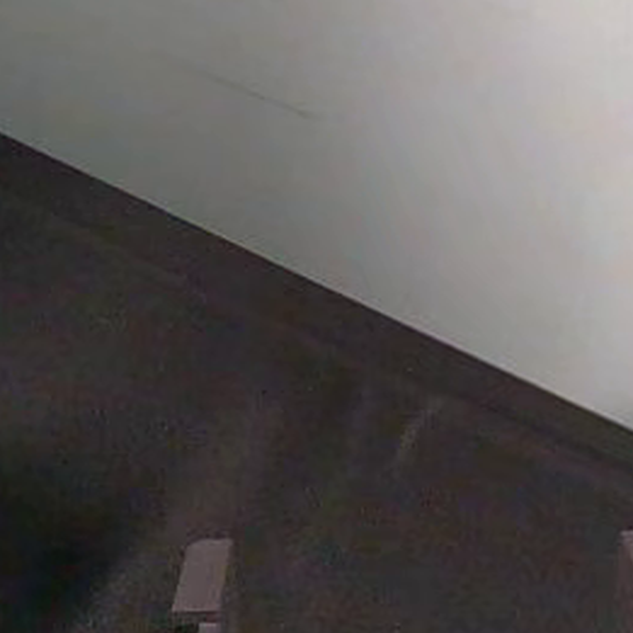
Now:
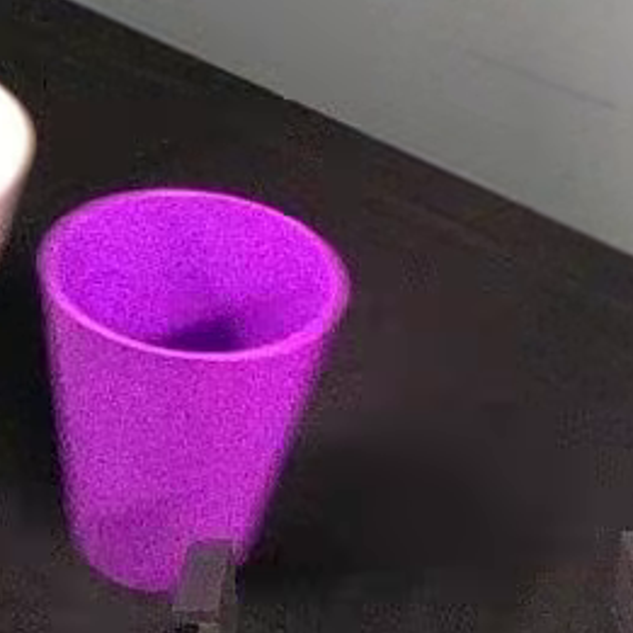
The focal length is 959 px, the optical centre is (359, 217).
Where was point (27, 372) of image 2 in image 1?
out of view
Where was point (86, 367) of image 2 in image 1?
out of view
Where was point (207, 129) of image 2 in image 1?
out of view
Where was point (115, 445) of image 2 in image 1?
out of view
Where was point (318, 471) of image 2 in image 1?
out of view
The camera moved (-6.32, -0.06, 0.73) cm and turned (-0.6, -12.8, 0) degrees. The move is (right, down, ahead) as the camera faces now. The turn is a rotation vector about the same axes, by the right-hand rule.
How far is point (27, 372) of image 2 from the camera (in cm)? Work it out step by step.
Same point in image 1: out of view, so can't triangulate
Estimated depth ≈ 29.4 cm
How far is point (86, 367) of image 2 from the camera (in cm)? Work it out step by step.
Same point in image 1: out of view, so can't triangulate
Estimated depth ≈ 19.3 cm
